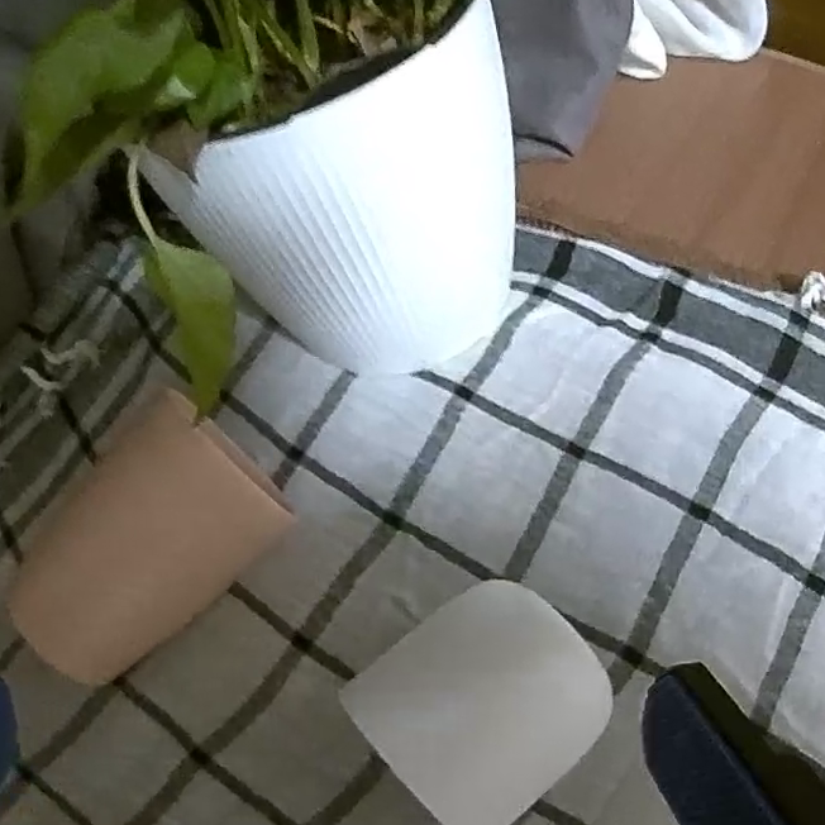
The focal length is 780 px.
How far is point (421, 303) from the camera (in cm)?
29.2
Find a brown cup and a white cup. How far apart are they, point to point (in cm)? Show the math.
Brown cup: pixel (170, 513), depth ≈ 26.9 cm
White cup: pixel (486, 706), depth ≈ 20.2 cm
Offset across the image ≈ 10.9 cm
Depth offset = 26.9 - 20.2 = 6.7 cm
Distance = √(offset across the image² + depth offset²) = √(10.9² + 6.7²) = 12.8 cm
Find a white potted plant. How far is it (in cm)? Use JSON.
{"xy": [366, 136], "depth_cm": 21.1}
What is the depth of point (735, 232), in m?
0.318
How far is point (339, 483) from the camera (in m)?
0.322
